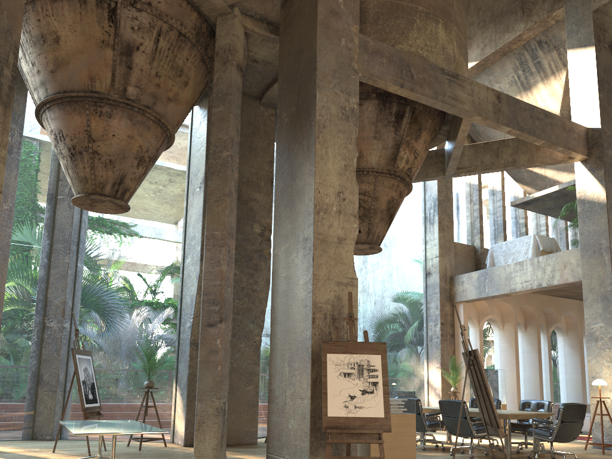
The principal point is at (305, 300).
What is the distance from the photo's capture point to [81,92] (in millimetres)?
7063

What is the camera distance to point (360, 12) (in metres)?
8.65

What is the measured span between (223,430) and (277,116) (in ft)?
14.1

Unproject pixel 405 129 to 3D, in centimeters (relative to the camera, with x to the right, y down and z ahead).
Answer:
(177, -305, 935)

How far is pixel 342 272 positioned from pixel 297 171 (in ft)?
4.74

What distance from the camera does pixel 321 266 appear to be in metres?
6.03

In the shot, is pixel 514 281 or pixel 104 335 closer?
pixel 514 281

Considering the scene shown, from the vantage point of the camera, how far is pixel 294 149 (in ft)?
21.9

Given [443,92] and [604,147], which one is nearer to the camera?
[443,92]

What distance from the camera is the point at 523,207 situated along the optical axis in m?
14.9

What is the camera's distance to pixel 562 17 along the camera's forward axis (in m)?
11.8

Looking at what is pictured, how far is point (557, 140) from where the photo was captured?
10088 mm

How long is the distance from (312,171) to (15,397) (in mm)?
37429

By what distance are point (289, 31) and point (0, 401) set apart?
3772 centimetres

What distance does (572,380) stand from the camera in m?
16.1

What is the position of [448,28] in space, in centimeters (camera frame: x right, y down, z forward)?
(248, -473, 914)

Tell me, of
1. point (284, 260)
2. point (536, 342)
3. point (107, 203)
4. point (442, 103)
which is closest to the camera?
point (284, 260)

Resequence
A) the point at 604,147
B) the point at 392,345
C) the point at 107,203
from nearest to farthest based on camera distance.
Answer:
the point at 107,203 < the point at 604,147 < the point at 392,345

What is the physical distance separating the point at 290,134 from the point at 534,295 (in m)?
11.1

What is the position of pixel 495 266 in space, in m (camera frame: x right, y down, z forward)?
(4.64, -0.83, 12.88)

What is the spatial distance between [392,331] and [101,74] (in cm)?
4961

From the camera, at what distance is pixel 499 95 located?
30.8 ft

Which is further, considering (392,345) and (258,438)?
(392,345)
